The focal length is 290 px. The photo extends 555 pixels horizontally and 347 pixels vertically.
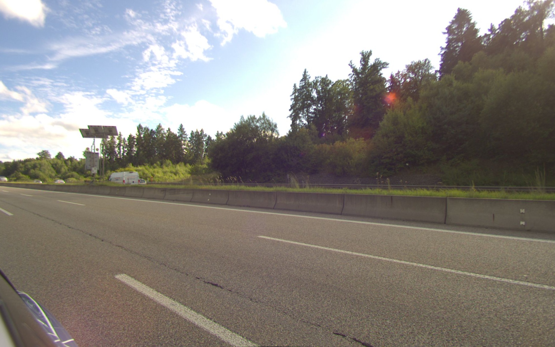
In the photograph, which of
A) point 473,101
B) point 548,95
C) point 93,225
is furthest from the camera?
point 473,101

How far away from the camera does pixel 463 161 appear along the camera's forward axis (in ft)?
99.0

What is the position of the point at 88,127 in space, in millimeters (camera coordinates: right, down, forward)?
(-19899, -4707, 31153)

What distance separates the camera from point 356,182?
35.4m

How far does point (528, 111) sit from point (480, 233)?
23.8 metres

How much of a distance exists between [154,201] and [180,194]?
2.48 m

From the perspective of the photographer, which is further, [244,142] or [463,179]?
[244,142]

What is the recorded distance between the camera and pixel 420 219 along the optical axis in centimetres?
921

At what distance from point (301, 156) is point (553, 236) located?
37303 mm

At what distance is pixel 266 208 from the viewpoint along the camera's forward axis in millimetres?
13657

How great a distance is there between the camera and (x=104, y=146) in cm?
3223

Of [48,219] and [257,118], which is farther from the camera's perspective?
[257,118]

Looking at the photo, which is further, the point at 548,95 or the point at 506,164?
the point at 506,164

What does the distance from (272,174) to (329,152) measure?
9960 mm

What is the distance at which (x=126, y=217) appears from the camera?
11.5 m

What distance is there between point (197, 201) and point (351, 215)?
10.2 m

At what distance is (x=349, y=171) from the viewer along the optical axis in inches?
1467

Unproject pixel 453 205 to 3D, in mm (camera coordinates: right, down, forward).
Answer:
(5475, 966, 8743)

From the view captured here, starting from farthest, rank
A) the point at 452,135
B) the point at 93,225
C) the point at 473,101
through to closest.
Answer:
the point at 473,101 → the point at 452,135 → the point at 93,225

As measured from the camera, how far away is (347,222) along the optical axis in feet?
31.0

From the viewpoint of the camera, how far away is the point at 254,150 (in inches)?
1794

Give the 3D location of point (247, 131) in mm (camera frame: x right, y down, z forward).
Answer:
(-4147, -6569, 47191)

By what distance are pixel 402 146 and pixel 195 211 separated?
2725cm
